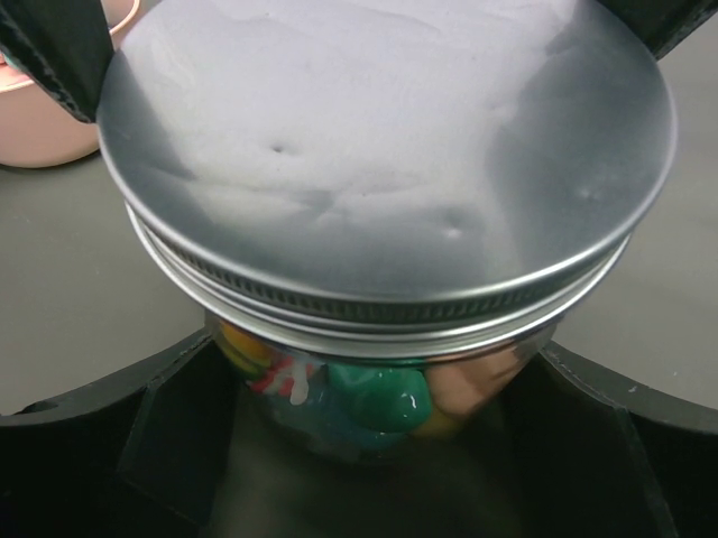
[request] What's the range from the camera to the jar near (x=361, y=410)? Tell me briefly.
[reply] About 8.2 cm.
[request] Estimate depth: the point at (x=600, y=299). Answer in a sentence.
[reply] The camera is 13.3 cm from the point at (x=600, y=299).
[request] What's the straight distance from the point at (x=600, y=299) over to the jar near (x=361, y=410)? Answer in a sentence.
[reply] I get 9.0 cm.
[request] If I'm looking through this camera, how far away is the point at (x=213, y=152)? Tell me briefly.
[reply] Looks like 6.1 cm.
[request] distance from camera to the point at (x=358, y=519)? Answer in a sentence.
[reply] I'd estimate 10.8 cm.
